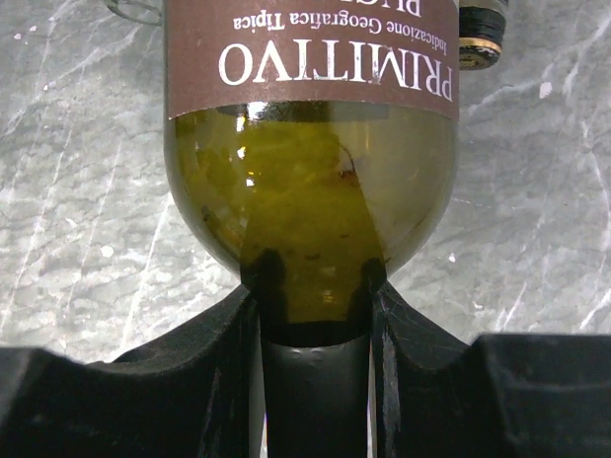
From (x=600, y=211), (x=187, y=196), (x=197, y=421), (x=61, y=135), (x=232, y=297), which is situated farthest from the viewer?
(x=61, y=135)

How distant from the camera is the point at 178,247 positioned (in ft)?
0.928

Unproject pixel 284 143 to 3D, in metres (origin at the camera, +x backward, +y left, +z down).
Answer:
(-0.079, 0.004, -0.016)

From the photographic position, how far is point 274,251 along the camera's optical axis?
0.293ft

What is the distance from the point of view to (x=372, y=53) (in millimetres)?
77

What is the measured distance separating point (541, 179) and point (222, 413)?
256 millimetres

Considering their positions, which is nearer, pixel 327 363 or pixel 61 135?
pixel 327 363

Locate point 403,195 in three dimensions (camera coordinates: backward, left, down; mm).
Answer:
(-85, -20, -7)

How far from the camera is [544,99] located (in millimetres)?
261

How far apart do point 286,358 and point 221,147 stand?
0.048 metres

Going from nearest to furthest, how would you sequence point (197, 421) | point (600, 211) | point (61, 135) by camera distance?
point (197, 421), point (600, 211), point (61, 135)

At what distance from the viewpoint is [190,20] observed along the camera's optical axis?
82mm

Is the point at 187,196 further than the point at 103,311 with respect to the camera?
No

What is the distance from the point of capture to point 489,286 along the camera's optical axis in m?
0.270

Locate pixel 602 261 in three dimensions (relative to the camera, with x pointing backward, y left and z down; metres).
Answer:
(-0.264, -0.195, 0.021)

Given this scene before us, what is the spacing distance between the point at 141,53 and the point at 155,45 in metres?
0.010

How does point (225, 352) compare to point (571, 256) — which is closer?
point (225, 352)

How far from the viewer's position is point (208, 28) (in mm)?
80

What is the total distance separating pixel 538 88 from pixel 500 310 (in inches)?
5.71

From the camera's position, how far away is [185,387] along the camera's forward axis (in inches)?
2.51

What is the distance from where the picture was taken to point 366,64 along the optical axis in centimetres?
7.7

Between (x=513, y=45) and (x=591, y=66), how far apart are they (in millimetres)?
52

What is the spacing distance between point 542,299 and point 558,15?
182 mm
